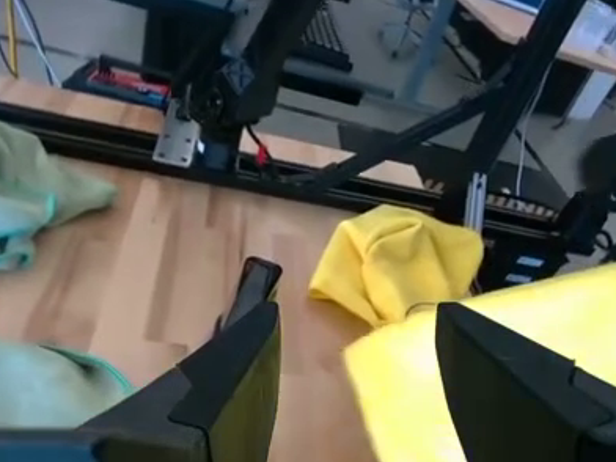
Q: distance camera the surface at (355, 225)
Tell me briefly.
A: Maybe 27.6 in.
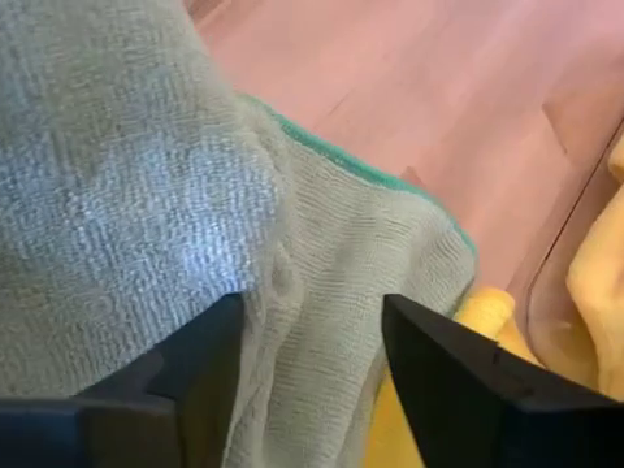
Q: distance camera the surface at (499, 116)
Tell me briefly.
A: Maybe 8.8 in.
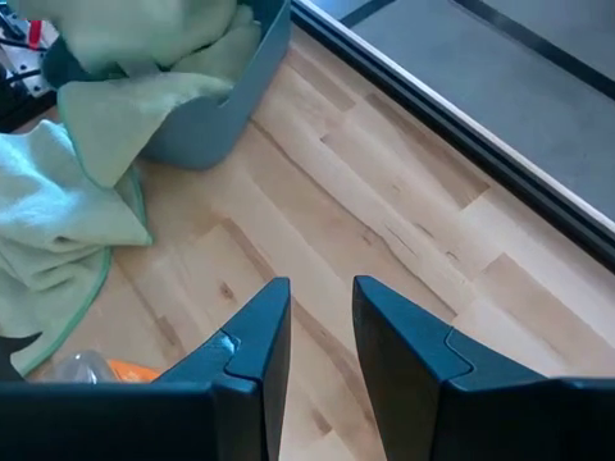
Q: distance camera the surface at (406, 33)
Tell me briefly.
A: Maybe 63.8 in.
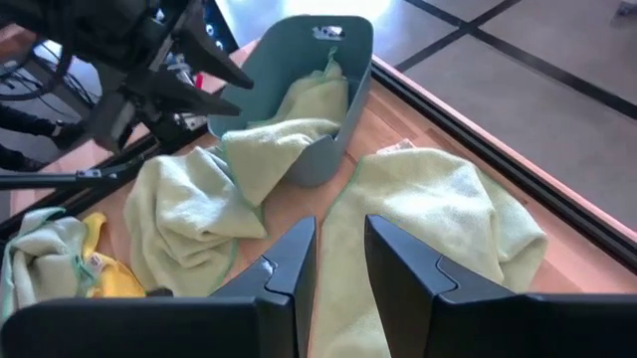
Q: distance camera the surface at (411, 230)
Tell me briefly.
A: Maybe 15.2 in.
